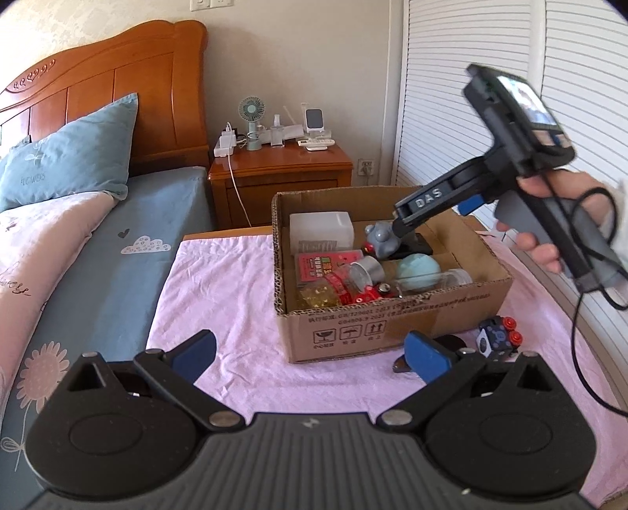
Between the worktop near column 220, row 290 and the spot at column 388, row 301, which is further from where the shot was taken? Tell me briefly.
The worktop near column 220, row 290.
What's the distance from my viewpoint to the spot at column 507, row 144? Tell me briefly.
The spot at column 507, row 144 sits about 129 millimeters away.
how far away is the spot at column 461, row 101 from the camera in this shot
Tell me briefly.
It's about 735 millimeters away.
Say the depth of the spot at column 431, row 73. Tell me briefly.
I'd say 846 millimeters.
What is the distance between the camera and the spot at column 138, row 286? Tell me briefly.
That's 489 millimeters.
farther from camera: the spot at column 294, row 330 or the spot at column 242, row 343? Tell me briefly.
The spot at column 242, row 343 is more distant.
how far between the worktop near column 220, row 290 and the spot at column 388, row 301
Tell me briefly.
220 millimeters or so.
